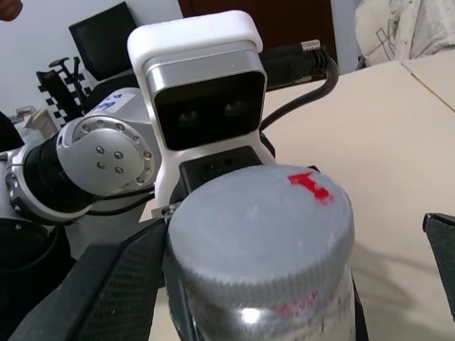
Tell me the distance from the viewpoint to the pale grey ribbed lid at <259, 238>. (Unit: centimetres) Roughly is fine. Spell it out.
Nine centimetres
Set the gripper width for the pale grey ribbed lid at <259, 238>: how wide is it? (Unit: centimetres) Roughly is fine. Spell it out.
Four centimetres
